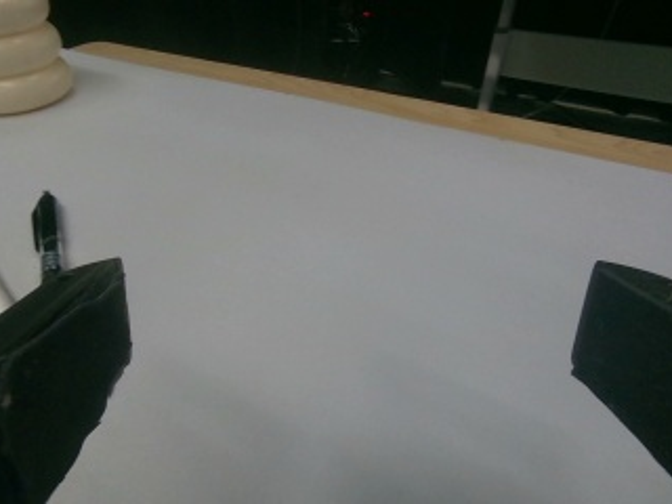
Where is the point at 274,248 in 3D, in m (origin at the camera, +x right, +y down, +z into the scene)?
(-0.036, -0.002, 0.259)

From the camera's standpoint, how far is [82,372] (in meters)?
0.069

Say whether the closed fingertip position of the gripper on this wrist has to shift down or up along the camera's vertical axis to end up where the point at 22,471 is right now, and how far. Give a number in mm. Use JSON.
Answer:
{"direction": "down", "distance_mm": 22}

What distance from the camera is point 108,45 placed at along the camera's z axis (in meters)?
0.633

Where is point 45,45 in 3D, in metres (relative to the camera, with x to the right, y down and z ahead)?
(-0.258, -0.184, 0.385)

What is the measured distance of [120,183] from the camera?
0.309 meters

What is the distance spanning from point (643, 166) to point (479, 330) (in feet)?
0.849

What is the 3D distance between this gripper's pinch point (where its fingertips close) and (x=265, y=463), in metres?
0.093

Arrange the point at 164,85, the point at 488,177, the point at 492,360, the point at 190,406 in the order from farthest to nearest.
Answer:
the point at 164,85
the point at 488,177
the point at 492,360
the point at 190,406

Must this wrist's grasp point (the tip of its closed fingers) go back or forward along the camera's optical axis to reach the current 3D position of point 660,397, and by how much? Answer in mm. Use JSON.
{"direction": "back", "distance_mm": 38}

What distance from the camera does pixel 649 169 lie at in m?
0.339

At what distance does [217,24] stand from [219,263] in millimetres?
1394

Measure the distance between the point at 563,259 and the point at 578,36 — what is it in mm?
1501

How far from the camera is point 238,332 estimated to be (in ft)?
0.696

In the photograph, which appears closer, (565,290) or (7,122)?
(565,290)

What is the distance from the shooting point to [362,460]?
6.65 inches

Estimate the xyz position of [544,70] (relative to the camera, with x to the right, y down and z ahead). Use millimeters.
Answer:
(679, -593, 1533)

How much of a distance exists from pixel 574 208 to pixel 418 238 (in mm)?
107

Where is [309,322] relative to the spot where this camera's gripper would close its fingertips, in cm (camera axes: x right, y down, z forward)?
(-1.4, 2.7, 10.6)

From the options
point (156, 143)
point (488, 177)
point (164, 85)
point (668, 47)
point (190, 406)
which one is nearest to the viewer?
point (190, 406)

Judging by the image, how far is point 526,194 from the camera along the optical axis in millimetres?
309

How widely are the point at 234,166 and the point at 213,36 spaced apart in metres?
1.285

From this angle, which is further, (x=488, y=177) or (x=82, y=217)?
(x=488, y=177)

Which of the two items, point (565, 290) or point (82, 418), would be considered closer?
point (82, 418)

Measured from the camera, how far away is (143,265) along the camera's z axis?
0.804ft

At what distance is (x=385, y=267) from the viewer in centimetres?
25.0

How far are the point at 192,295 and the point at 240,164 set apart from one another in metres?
0.135
